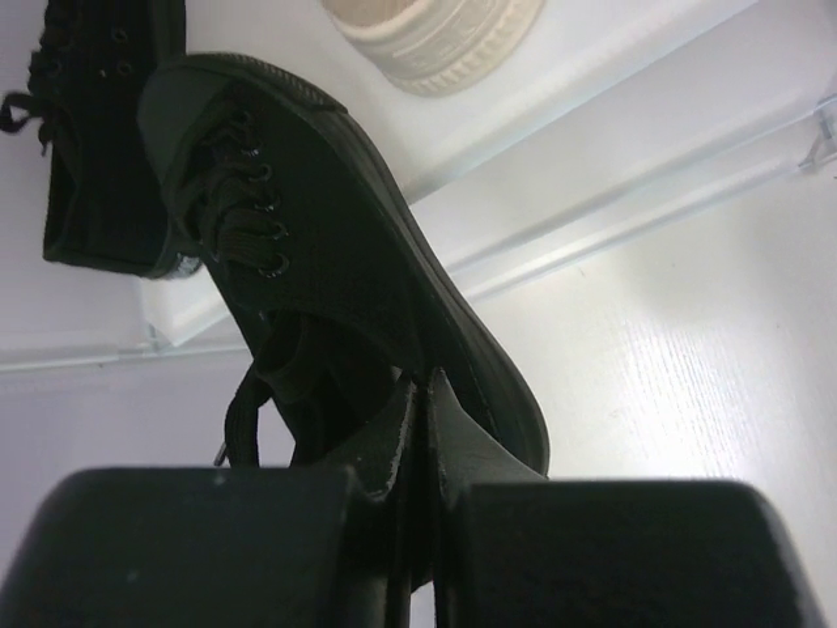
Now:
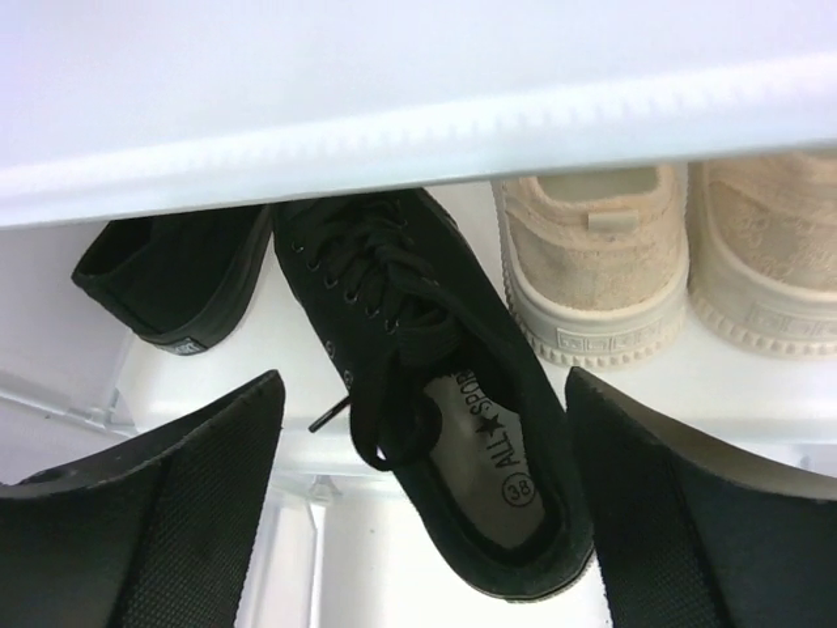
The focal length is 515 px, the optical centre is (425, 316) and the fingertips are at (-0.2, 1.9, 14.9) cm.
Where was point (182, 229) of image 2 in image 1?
[93, 163]
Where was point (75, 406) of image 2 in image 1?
[122, 348]
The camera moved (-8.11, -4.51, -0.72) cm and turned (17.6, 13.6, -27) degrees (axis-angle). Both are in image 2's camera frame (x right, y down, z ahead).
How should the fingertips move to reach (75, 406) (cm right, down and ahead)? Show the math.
Match in image 1: (122, 348)
Lens distortion: small
With the camera's turn undone = (122, 348) rotated by (-17.6, -13.6, 27) degrees = (-97, 320)
Disparity in x = -97 - 75 = -172 px
Pixels from centre = -97 - 425 = -522 px
Depth = (focal length * move right - pixels from centre * move ahead) / disparity = (515 * (-8.11) - (-522) * (-0.72)) / (-172) = (-4176.65 - 375.84) / (-172) = -4552.49 / (-172) = 26.5 cm
Right of the camera: about -18.3 cm
Down from the camera: about 4.7 cm
From the fingertips = (right, down, depth) - fingertips = (-18.3, 4.7, 26.5) - (-0.2, 1.9, 14.9) = (-18.1, 2.8, 11.6) cm
Between the fingers? no
